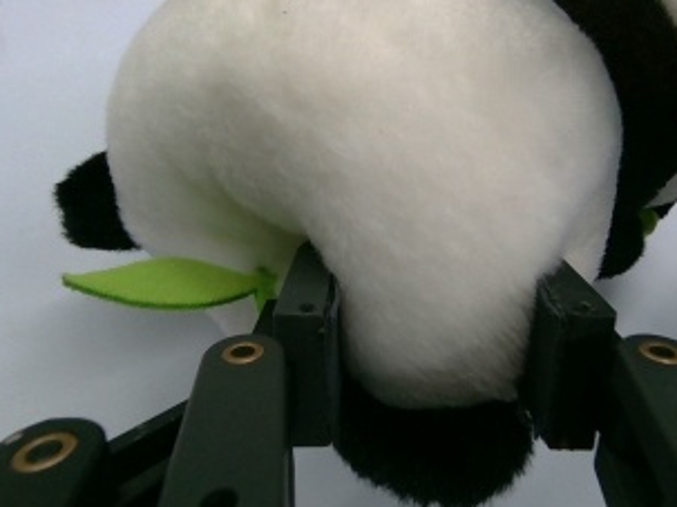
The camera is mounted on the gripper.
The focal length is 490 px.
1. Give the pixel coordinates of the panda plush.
(387, 157)
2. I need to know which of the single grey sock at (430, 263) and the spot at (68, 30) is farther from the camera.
Not visible.
